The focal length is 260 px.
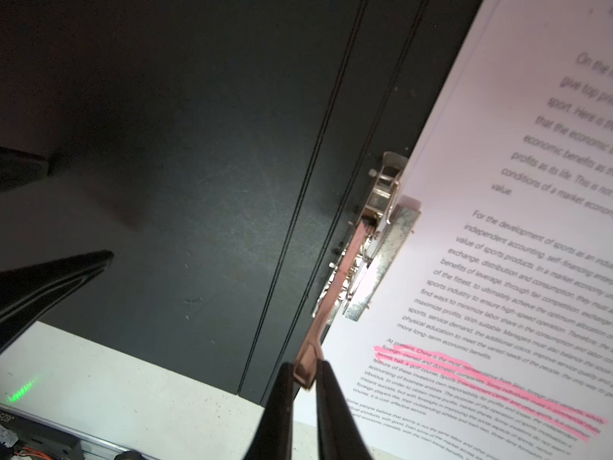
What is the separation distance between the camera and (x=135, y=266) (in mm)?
161

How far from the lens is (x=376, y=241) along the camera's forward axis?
0.418 ft

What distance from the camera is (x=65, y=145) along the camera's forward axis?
129 mm

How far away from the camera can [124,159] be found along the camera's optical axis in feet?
0.422

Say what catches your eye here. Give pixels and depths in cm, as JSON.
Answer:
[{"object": "metal spine clip", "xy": [382, 235], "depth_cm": 12.6}]

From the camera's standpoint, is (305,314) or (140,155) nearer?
(140,155)

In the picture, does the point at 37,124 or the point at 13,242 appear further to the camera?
the point at 13,242

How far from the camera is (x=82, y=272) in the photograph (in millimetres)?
130

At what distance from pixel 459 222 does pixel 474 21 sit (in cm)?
7.1

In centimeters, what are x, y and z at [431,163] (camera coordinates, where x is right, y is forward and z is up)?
(5.3, 10.9, 2.6)

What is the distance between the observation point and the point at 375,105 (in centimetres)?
10.2

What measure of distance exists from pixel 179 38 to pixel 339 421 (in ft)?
0.442

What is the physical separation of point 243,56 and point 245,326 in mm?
143

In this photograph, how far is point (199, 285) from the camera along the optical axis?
160mm

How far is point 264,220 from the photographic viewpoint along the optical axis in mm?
133

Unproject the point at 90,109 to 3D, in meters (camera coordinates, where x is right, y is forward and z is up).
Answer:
(-0.101, 0.119, 0.053)

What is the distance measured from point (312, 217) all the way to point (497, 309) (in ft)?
0.354

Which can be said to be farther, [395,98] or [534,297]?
[534,297]
